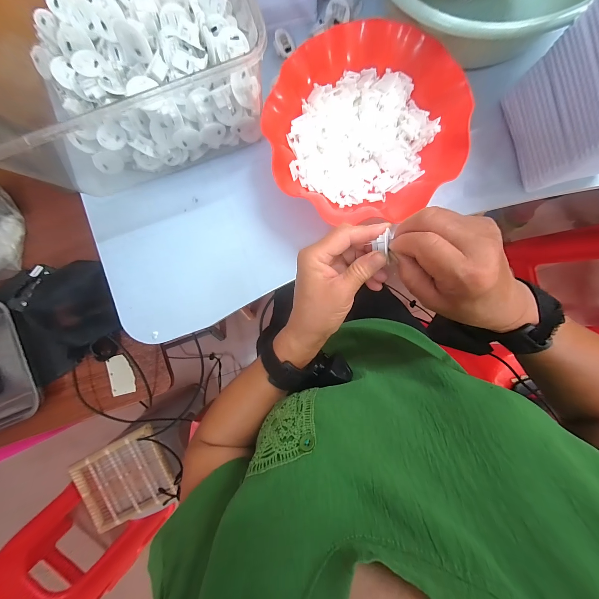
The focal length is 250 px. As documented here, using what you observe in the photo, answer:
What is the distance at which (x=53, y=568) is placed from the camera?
0.94m

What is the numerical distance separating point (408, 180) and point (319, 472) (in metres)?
0.33

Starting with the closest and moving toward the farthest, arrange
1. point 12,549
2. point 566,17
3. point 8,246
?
1. point 566,17
2. point 8,246
3. point 12,549

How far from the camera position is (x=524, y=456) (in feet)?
0.56

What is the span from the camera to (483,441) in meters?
0.19

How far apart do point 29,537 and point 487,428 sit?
4.122ft

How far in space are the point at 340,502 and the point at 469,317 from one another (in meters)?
0.16

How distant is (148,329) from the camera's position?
0.36 metres

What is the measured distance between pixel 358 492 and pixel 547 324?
20.1 cm

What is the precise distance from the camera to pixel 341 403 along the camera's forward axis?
238mm

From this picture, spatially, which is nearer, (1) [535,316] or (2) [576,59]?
(1) [535,316]

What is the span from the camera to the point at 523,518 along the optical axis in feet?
0.50

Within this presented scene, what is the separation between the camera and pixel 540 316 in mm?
208

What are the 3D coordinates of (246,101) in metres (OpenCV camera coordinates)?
(-0.058, -0.214, 0.274)

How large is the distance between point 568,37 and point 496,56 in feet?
0.24

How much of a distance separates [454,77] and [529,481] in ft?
1.27

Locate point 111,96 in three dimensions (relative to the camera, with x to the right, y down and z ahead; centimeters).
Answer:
(-21.5, -23.1, 28.8)

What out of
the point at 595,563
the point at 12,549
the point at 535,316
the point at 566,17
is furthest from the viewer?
the point at 12,549

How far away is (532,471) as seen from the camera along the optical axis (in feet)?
0.54

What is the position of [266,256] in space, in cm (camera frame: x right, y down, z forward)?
(-4.7, -6.2, 36.0)

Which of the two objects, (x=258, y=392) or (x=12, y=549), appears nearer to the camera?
(x=258, y=392)

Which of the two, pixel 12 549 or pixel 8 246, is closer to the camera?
pixel 8 246

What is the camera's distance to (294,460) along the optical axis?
0.632 ft
